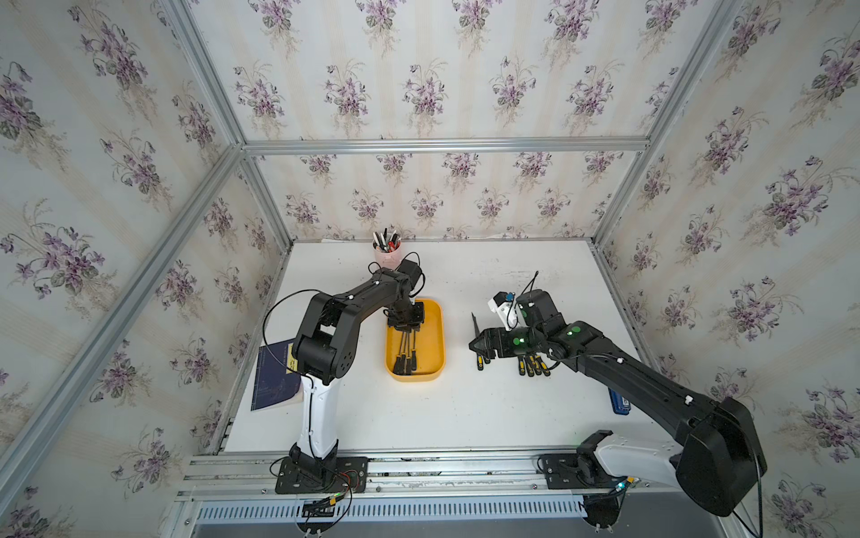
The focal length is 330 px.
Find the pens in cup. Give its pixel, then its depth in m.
(382, 242), 1.091 m
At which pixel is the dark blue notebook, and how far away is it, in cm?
(273, 386), 87.0 cm
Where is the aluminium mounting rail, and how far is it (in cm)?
(457, 474), 76.3 cm
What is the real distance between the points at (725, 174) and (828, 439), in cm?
55.3
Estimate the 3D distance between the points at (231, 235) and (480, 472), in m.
0.918
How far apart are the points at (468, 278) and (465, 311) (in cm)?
14.3
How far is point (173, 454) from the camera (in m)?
0.722
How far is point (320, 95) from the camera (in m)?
0.873
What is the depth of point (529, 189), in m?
1.121
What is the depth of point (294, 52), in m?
0.801
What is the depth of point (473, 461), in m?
0.770
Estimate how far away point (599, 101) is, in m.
0.905
